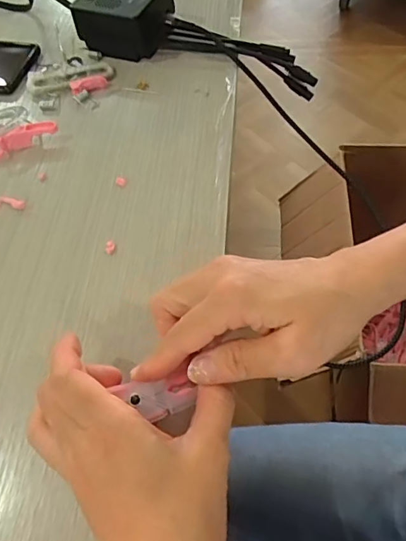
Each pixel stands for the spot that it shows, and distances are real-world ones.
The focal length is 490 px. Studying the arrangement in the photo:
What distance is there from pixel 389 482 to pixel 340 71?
4.646 ft

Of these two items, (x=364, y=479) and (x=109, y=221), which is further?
(x=364, y=479)

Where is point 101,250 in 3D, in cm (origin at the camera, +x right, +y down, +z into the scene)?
(-7.5, -1.5, 35.6)

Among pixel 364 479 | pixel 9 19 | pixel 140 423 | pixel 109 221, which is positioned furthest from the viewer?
pixel 9 19

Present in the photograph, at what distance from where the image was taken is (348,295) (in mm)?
243

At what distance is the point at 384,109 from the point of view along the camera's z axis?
4.646ft

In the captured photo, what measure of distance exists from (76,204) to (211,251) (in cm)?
11.7

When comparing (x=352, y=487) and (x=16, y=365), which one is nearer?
(x=16, y=365)

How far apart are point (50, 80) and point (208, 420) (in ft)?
1.213

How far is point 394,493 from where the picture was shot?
42.9 centimetres

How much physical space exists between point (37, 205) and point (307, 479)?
1.151 feet

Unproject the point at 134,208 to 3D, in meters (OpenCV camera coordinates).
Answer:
(-0.053, -0.049, 0.377)

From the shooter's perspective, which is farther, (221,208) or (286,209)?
(286,209)

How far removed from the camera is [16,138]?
41.5cm

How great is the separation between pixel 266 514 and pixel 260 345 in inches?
12.60

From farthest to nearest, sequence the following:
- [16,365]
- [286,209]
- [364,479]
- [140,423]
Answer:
1. [286,209]
2. [364,479]
3. [16,365]
4. [140,423]

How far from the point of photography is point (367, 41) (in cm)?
162.8

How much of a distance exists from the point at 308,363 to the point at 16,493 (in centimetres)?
17.9

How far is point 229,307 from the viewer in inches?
9.38

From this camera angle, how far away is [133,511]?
21.4 centimetres

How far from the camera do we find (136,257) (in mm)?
351

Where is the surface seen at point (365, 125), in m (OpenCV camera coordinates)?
(0.483, -0.431, 1.414)

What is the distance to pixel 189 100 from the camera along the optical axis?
1.423 ft
